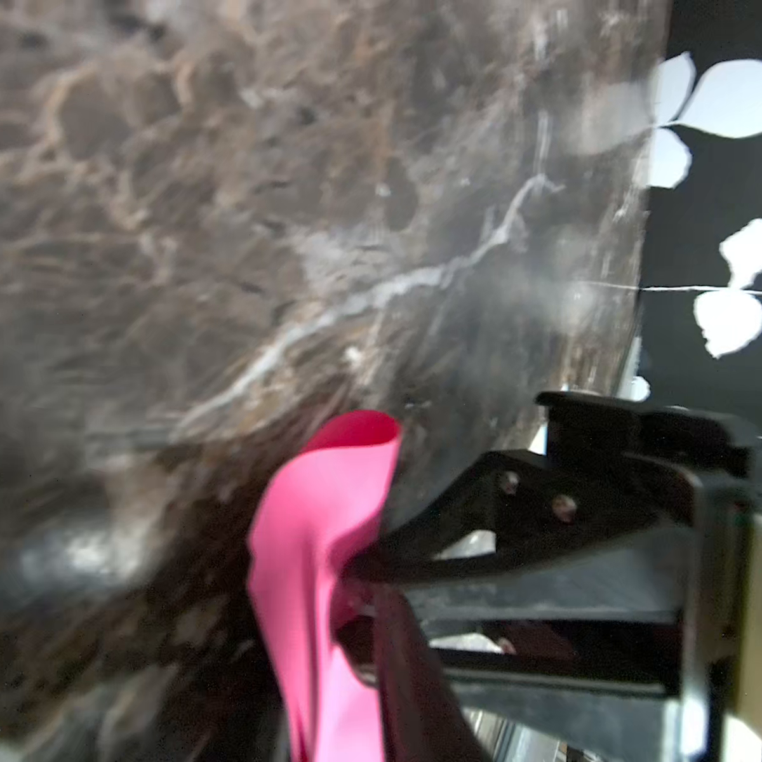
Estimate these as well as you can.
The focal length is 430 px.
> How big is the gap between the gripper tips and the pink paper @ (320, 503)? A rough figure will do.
Around 3 centimeters.
